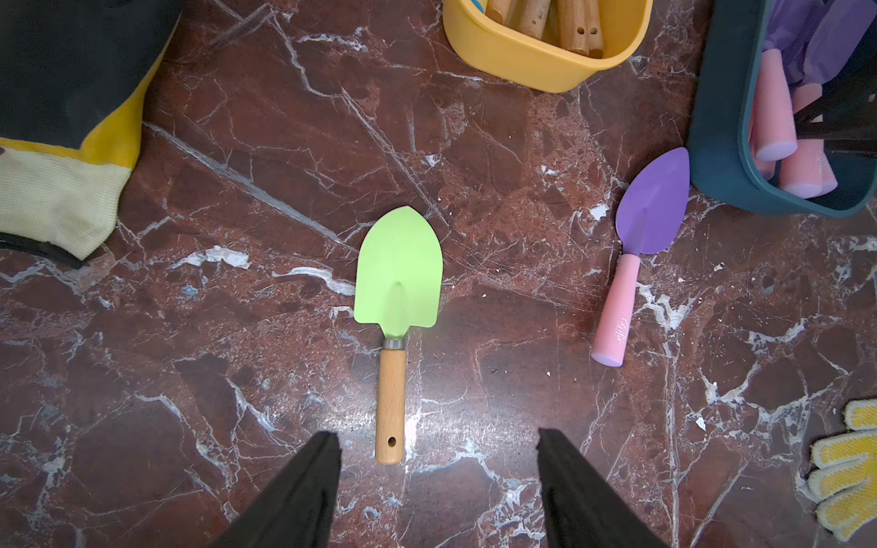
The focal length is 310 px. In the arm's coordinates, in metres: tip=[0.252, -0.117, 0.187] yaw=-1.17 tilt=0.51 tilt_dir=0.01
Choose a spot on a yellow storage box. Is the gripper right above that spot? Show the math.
Yellow storage box: at (525, 60)
Going straight down, the gripper lands at: (395, 338)
Offset right in the picture ~ 0.098 m
Offset up in the picture ~ 0.206 m
Picture right, in the arm's axes = (cos(yaw), sin(yaw)) = (cos(-1.17), sin(-1.17)) = (0.390, -0.921)
Picture up, in the arm's axes = (-sin(yaw), cos(yaw)) = (0.921, 0.390)
Move = offset right * picture right + offset up * picture up = 0.098 * (0.390, -0.921) + 0.206 * (0.921, 0.390) = (0.228, -0.010) m
Goal = tip + move = (0.252, -0.117) + (0.228, -0.010) = (0.480, -0.127) m
Length of the move = sqrt(0.228**2 + (-0.010)**2) = 0.228 m
Lined up (within 0.02 m)? 0.228 >= 0.02, so no
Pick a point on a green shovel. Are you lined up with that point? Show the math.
Green shovel: at (400, 254)
Going straight down, the gripper lands at: (395, 338)
Offset right in the picture ~ 0.005 m
Offset up in the picture ~ 0.065 m
Picture right, in the arm's axes = (cos(yaw), sin(yaw)) = (cos(-1.17), sin(-1.17)) = (0.390, -0.921)
Picture up, in the arm's axes = (-sin(yaw), cos(yaw)) = (0.921, 0.390)
Move = offset right * picture right + offset up * picture up = 0.005 * (0.390, -0.921) + 0.065 * (0.921, 0.390) = (0.062, 0.021) m
Goal = tip + move = (0.252, -0.117) + (0.062, 0.021) = (0.314, -0.096) m
Length of the move = sqrt(0.062**2 + 0.021**2) = 0.065 m
Lined up (within 0.02 m)? 0.065 >= 0.02, so no
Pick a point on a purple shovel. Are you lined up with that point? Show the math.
Purple shovel: at (653, 204)
Going straight down, the gripper lands at: (395, 338)
Offset right in the picture ~ 0.258 m
Offset up in the picture ~ 0.115 m
Picture right, in the arm's axes = (cos(yaw), sin(yaw)) = (cos(-1.17), sin(-1.17)) = (0.390, -0.921)
Picture up, in the arm's axes = (-sin(yaw), cos(yaw)) = (0.921, 0.390)
Move = offset right * picture right + offset up * picture up = 0.258 * (0.390, -0.921) + 0.115 * (0.921, 0.390) = (0.207, -0.193) m
Goal = tip + move = (0.252, -0.117) + (0.207, -0.193) = (0.459, -0.310) m
Length of the move = sqrt(0.207**2 + (-0.193)**2) = 0.283 m
Lined up (within 0.02 m)? 0.283 >= 0.02, so no
